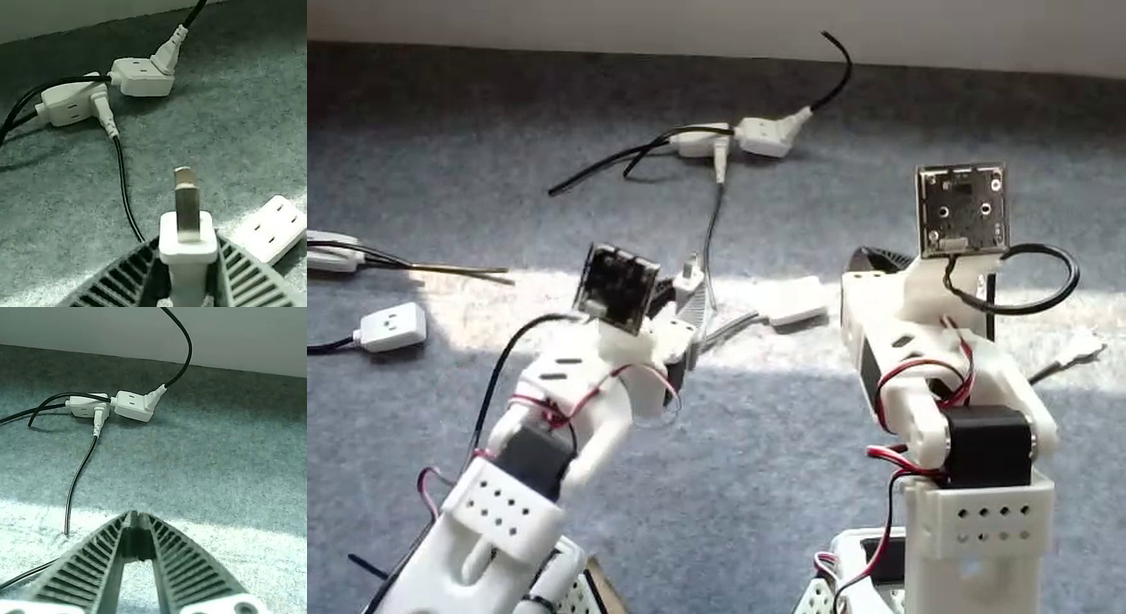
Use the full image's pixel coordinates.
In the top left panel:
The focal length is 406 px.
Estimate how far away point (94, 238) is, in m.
0.268
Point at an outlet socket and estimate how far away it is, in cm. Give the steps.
Pixel: (272, 228)
Endpoints: (254, 213), (289, 248)
Size in the image = sqrt((289 - 254)^2 + (248 - 213)^2) = 49 px
Actual size ≈ 3.1 cm
Distance = focal length * actual size / size in the image = 406 * 3.1 / 49 = 25.7 cm
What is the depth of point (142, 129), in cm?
33.4
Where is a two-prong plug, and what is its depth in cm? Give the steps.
Pixel: (188, 232)
Endpoints: (161, 259), (215, 259)
Size in the image = 215 - 161 = 54 px
Actual size ≈ 1.5 cm
Distance = focal length * actual size / size in the image = 406 * 1.5 / 54 = 11.3 cm
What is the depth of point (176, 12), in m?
0.445
